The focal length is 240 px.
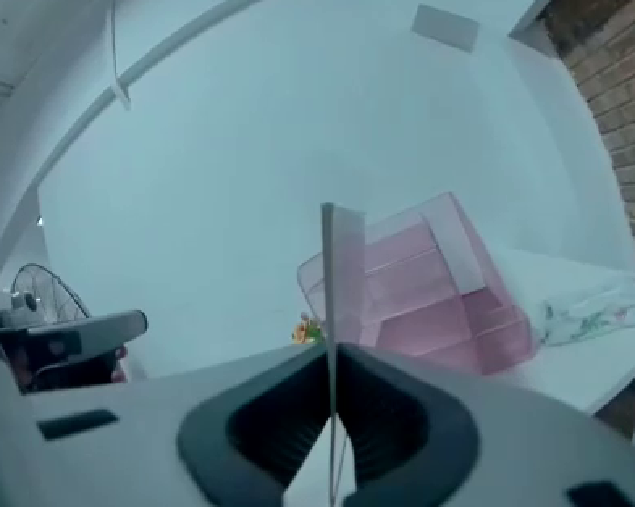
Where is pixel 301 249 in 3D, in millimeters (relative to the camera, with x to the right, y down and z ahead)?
(-54, -13, 810)

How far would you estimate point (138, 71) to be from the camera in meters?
0.820

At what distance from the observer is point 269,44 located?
727 millimetres

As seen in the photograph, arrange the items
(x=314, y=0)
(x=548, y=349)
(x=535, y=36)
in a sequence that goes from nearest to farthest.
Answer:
(x=548, y=349) → (x=535, y=36) → (x=314, y=0)

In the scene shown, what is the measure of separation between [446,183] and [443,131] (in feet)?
0.566

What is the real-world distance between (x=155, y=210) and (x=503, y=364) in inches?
46.24

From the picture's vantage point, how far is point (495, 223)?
666mm

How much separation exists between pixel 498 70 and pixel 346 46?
52.2cm

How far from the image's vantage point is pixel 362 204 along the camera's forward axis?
746 mm

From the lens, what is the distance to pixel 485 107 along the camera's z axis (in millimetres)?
613

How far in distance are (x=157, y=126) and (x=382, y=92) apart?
90.1 cm

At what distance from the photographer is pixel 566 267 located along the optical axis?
40.5 centimetres

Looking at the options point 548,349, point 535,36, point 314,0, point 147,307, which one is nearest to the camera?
point 548,349

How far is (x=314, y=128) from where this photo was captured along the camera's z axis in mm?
742

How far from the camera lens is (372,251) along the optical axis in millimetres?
645

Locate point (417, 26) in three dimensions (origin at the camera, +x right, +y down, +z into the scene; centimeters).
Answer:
(32.3, -76.8, 57.9)

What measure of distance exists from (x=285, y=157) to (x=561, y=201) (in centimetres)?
90.9

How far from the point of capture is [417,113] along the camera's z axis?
668 mm

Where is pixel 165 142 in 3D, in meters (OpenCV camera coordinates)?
(-0.624, -0.429, 0.857)

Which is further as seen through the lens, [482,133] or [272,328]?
[272,328]

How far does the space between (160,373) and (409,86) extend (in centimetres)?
160.8

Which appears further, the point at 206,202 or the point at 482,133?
the point at 206,202

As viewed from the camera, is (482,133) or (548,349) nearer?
(548,349)
